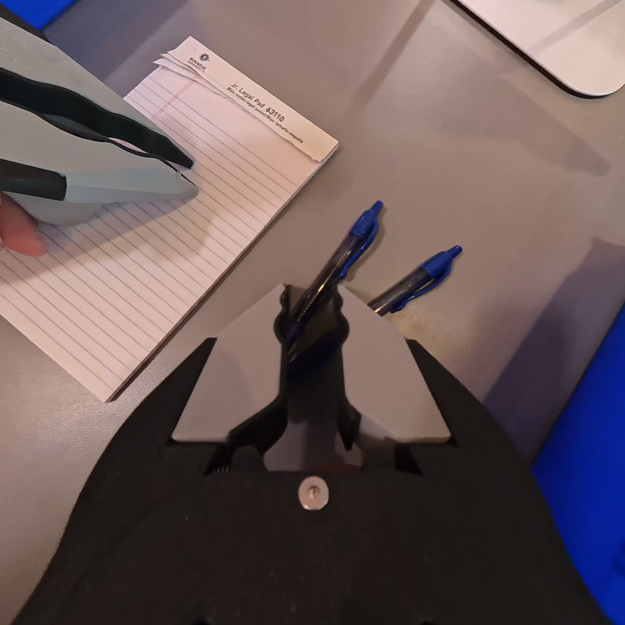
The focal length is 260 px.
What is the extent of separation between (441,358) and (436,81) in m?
0.19

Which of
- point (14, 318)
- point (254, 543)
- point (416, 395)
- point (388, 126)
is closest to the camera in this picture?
point (254, 543)

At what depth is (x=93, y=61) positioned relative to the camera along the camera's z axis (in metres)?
0.18

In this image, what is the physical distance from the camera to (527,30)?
19.2 centimetres

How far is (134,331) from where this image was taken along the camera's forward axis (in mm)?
146

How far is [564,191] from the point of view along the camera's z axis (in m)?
0.17

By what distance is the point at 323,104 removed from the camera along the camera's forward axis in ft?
0.59

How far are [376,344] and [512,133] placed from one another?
0.20 meters

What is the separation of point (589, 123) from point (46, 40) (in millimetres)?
315

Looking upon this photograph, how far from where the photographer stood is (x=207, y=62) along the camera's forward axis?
0.18 m

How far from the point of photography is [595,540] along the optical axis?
0.10m

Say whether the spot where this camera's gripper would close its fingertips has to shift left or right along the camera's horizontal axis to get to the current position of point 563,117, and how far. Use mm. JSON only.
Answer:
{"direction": "right", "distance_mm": 177}

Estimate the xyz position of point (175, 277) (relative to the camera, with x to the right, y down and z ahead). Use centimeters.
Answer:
(-7.9, -2.0, 15.2)

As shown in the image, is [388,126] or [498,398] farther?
[388,126]

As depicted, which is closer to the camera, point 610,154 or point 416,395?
point 416,395

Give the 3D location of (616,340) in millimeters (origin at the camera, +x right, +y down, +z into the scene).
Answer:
(171, 16, 147)

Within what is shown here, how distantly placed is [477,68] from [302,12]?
133mm

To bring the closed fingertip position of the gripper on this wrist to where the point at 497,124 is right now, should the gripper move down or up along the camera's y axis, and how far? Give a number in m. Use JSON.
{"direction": "up", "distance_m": 0.116}

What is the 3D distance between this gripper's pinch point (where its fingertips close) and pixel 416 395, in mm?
92

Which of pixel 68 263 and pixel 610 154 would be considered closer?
pixel 68 263

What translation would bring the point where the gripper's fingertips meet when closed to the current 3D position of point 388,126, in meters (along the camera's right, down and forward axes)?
(0.052, -0.111, 0.025)

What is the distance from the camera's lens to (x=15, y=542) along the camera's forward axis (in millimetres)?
126

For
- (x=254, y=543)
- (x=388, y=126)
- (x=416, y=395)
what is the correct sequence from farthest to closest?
(x=388, y=126) → (x=416, y=395) → (x=254, y=543)

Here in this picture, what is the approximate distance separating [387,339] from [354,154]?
0.14 metres

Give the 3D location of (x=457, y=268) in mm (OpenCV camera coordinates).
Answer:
(89, -27, 161)

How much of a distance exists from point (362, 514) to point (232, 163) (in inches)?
7.37

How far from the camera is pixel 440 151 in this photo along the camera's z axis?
0.18m
